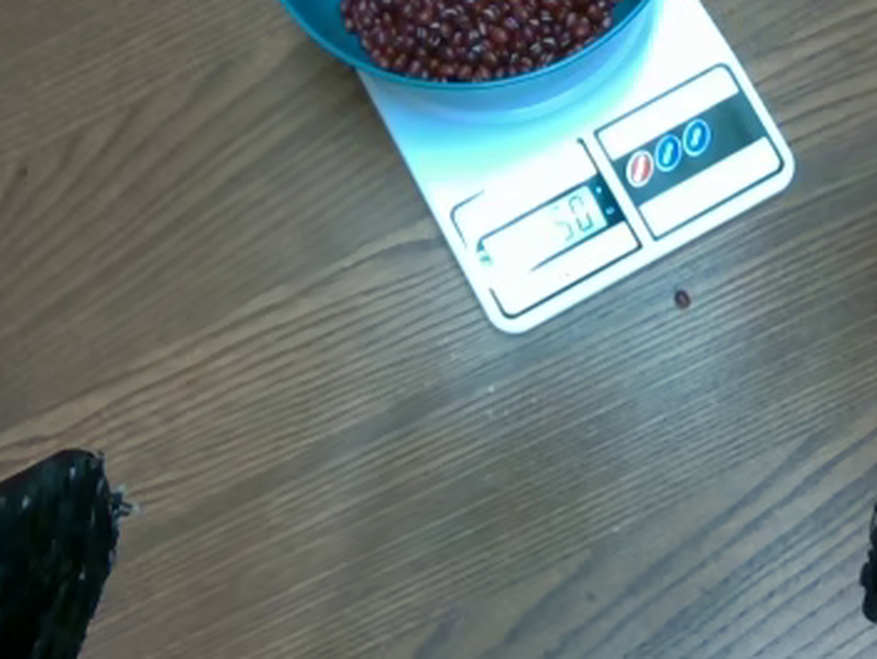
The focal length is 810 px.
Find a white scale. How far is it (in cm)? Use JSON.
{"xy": [585, 165], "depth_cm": 35.9}
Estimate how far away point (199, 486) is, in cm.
36.5
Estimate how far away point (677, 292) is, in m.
0.36
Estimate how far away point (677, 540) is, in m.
0.34
